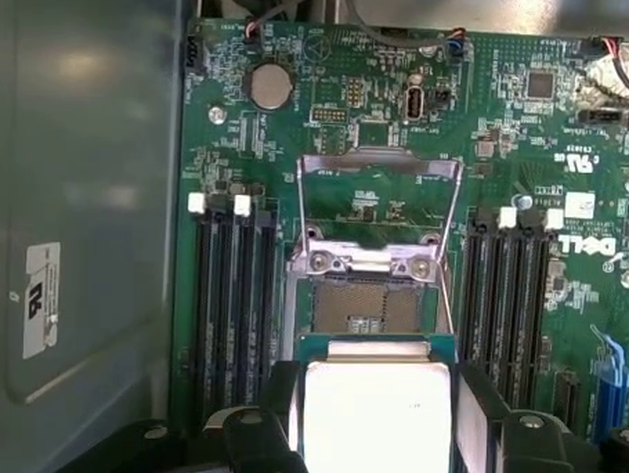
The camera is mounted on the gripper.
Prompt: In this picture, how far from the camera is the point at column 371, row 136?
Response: 247 millimeters

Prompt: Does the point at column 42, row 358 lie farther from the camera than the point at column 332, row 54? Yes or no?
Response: no

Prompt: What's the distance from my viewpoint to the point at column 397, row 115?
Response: 245 millimeters

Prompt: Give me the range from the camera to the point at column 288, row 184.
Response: 252 millimeters

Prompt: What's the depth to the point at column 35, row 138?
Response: 140 millimeters

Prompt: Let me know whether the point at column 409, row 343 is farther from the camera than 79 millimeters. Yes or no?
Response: yes

